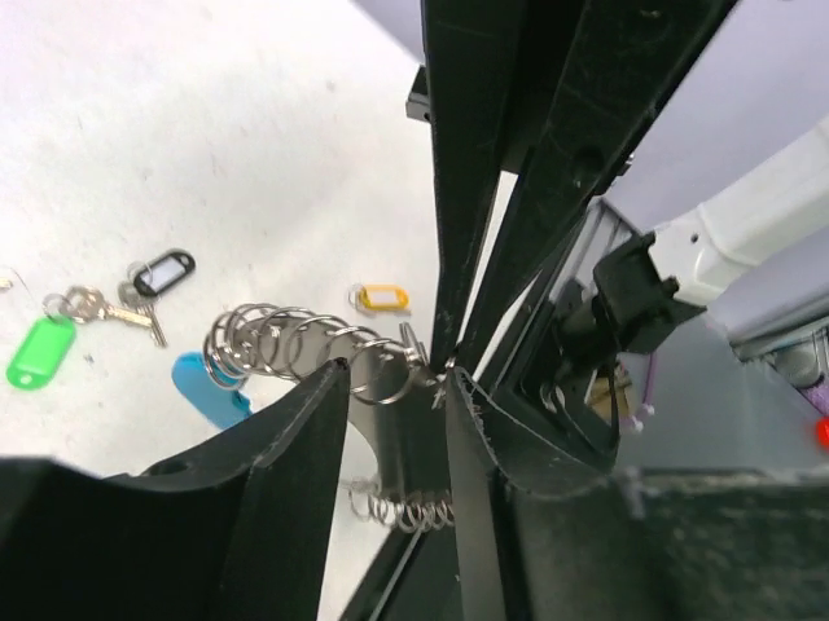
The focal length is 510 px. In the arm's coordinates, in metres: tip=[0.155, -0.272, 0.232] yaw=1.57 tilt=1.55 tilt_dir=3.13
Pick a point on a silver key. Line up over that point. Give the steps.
Silver key: pixel (131, 298)
Going straight down, the gripper lands at: (363, 405)
Offset right in the picture ≈ -0.099 m
Offset up in the picture ≈ 0.139 m
Picture right, in the arm's axes = (cos(yaw), sin(yaw)) = (cos(1.57), sin(1.57)) = (0.001, 1.000)
Picture up, in the arm's axes = (-sin(yaw), cos(yaw)) = (-1.000, 0.001)
Move = offset right * picture right + offset up * picture up = -0.099 * (0.001, 1.000) + 0.139 * (-1.000, 0.001) = (-0.139, -0.099) m
Target = tip + move = (0.155, -0.272) + (-0.139, -0.099) = (0.016, -0.371) m
Distance to move = sqrt((-0.139)^2 + (-0.099)^2) = 0.171 m
Lined up already (within 0.02 m)? 0.171 >= 0.02, so no
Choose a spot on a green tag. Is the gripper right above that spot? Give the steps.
Green tag: pixel (35, 362)
Going straight down, the gripper lands at: (363, 405)
Offset right in the picture ≈ -0.131 m
Offset up in the picture ≈ 0.078 m
Picture right, in the arm's axes = (cos(yaw), sin(yaw)) = (cos(1.57), sin(1.57)) = (0.001, 1.000)
Picture up, in the arm's axes = (-sin(yaw), cos(yaw)) = (-1.000, 0.001)
Move = offset right * picture right + offset up * picture up = -0.131 * (0.001, 1.000) + 0.078 * (-1.000, 0.001) = (-0.078, -0.131) m
Target = tip + move = (0.155, -0.272) + (-0.078, -0.131) = (0.077, -0.403) m
Distance to move = sqrt((-0.078)^2 + (-0.131)^2) = 0.152 m
Lined up (within 0.02 m)? 0.152 >= 0.02, so no
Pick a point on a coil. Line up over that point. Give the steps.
Coil: pixel (254, 339)
Going straight down, the gripper lands at: (363, 405)
Offset right in the picture ≈ -0.038 m
Offset up in the picture ≈ 0.016 m
Picture right, in the arm's axes = (cos(yaw), sin(yaw)) = (cos(1.57), sin(1.57)) = (0.001, 1.000)
Picture up, in the arm's axes = (-sin(yaw), cos(yaw)) = (-1.000, 0.001)
Move = offset right * picture right + offset up * picture up = -0.038 * (0.001, 1.000) + 0.016 * (-1.000, 0.001) = (-0.016, -0.038) m
Target = tip + move = (0.155, -0.272) + (-0.016, -0.038) = (0.139, -0.310) m
Distance to move = sqrt((-0.016)^2 + (-0.038)^2) = 0.041 m
Lined up already (within 0.02 m)? 0.041 >= 0.02, so no
